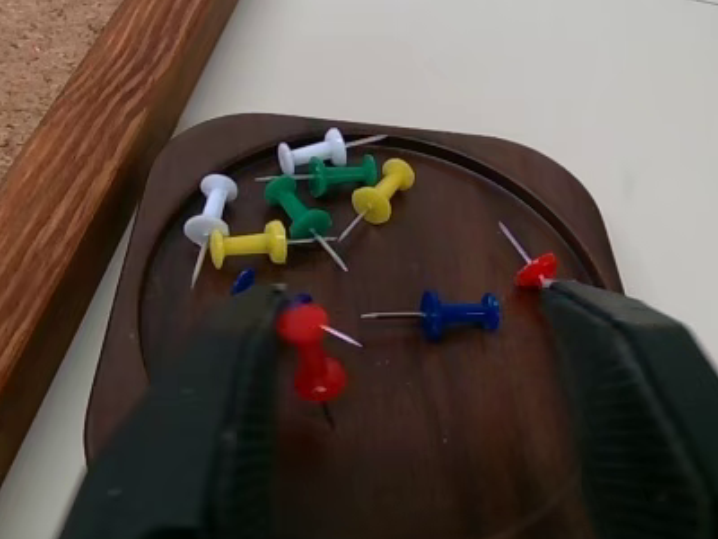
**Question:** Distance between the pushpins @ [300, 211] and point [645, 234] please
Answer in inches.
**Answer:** 3.3 in

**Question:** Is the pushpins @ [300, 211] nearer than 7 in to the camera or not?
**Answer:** Yep

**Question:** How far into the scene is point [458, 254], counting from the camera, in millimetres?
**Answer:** 140 mm

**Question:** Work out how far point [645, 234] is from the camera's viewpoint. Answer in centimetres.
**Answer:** 16.5 cm

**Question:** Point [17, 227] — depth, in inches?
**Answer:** 4.6 in

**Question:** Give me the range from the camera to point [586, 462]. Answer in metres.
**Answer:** 0.095 m

